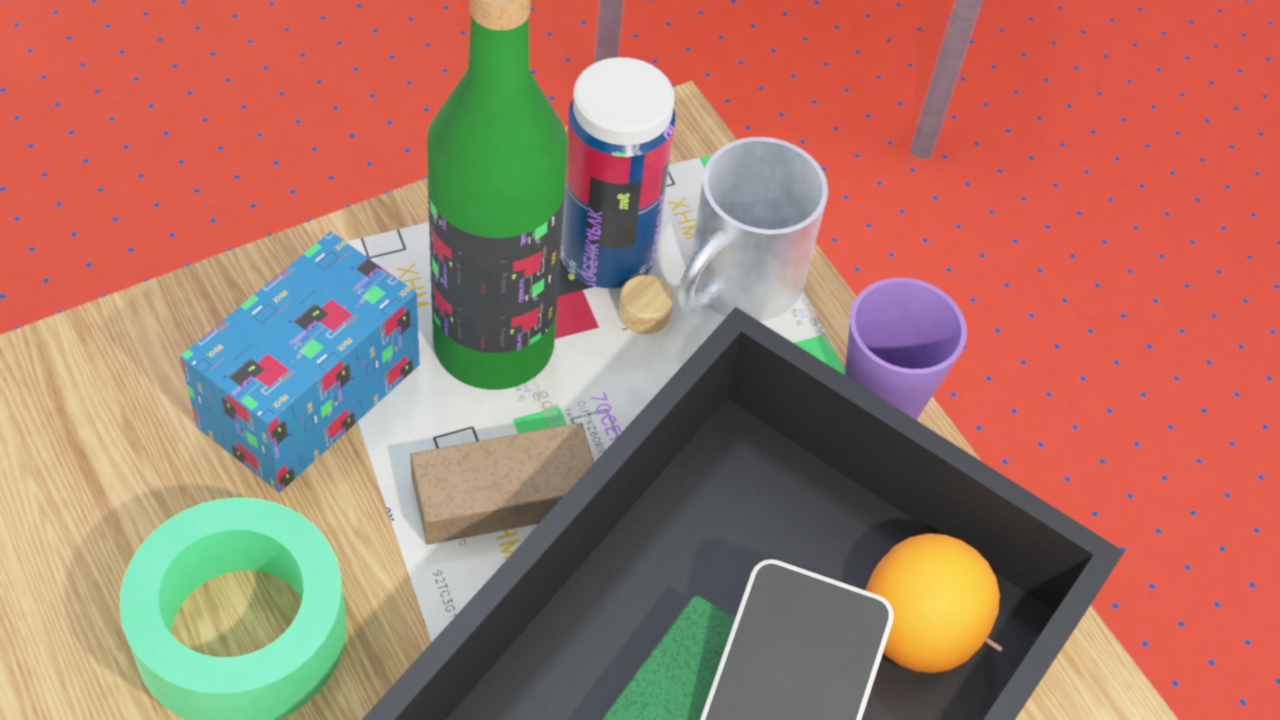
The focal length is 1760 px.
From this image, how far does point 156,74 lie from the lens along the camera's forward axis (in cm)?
202.8

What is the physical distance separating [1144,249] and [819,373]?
1095 millimetres

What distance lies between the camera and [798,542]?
103.3cm

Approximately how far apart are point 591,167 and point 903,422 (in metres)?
0.234

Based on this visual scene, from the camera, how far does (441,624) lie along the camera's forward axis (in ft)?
3.243

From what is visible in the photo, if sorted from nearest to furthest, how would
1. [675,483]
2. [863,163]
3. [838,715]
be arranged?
1. [838,715]
2. [675,483]
3. [863,163]

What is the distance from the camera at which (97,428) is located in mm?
1043

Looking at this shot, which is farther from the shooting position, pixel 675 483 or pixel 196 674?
pixel 675 483

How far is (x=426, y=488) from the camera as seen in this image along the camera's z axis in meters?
1.005

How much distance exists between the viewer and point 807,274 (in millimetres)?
1151

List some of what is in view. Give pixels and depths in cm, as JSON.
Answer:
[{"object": "box", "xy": [303, 360], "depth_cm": 98.9}]

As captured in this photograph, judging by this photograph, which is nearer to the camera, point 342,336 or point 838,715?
point 838,715

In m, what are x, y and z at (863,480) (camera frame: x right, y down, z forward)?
(0.133, 0.072, 1.052)

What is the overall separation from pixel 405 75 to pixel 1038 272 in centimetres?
76.1

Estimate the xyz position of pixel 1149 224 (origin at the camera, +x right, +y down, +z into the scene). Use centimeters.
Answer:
(58.3, -15.5, 201.7)

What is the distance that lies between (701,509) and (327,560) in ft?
0.735

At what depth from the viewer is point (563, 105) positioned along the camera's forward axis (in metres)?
2.050

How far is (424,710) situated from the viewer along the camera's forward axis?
2.986 ft
